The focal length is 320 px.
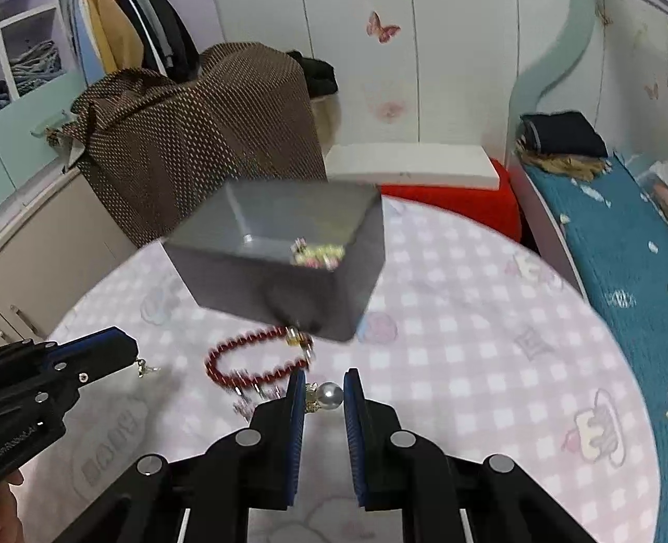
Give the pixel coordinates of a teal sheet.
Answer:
[636, 271]

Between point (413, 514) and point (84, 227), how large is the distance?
3.157 ft

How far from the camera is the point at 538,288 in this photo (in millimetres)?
218

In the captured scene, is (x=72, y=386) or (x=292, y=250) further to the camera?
(x=292, y=250)

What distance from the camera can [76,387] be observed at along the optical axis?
4.21 inches

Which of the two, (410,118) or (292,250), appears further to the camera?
(410,118)

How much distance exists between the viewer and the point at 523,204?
38.54 inches

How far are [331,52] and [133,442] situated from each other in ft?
4.268

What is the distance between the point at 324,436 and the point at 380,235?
141 mm

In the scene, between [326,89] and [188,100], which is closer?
[188,100]

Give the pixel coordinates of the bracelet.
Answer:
(250, 365)

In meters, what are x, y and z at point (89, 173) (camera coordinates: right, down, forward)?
(-0.667, -0.289, 0.672)

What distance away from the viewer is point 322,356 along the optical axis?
20.6 cm

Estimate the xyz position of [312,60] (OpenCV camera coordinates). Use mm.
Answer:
(-66, -726, 929)

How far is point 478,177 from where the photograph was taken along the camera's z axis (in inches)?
38.14

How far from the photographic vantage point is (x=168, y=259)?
31.8 centimetres

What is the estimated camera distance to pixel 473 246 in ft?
0.860

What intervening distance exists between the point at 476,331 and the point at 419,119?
118.8 centimetres

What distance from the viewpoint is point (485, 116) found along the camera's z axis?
107.6 centimetres
